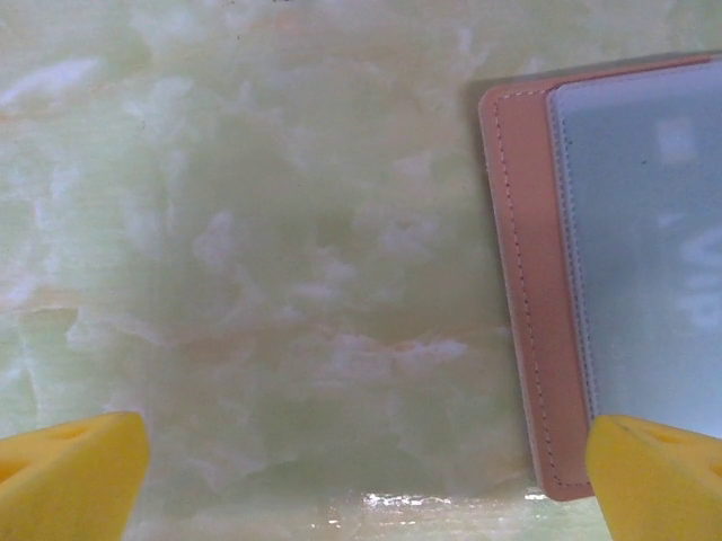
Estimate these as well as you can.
Pick the nearer of the spot at pixel column 46, row 520 and the spot at pixel column 340, row 442. Answer in a sentence.
Comparing how far the spot at pixel column 46, row 520 and the spot at pixel column 340, row 442 are from the camera, the nearer is the spot at pixel column 46, row 520.
The spot at pixel column 258, row 242 is how far from the camera? Roughly is fine. Answer in a sentence.
The spot at pixel column 258, row 242 sits 0.12 metres from the camera.
am i right that the spot at pixel column 446, row 236 is further from camera than the spot at pixel column 624, row 426
Yes.
What's the depth of the spot at pixel column 226, row 377 in this frame? Roughly is fine. Answer in a sentence.
The range from the camera to the spot at pixel column 226, row 377 is 0.12 metres.
What depth does the camera see the spot at pixel column 117, row 358 at? Roughly is fine. Answer in a sentence.
The spot at pixel column 117, row 358 sits 0.12 metres from the camera.
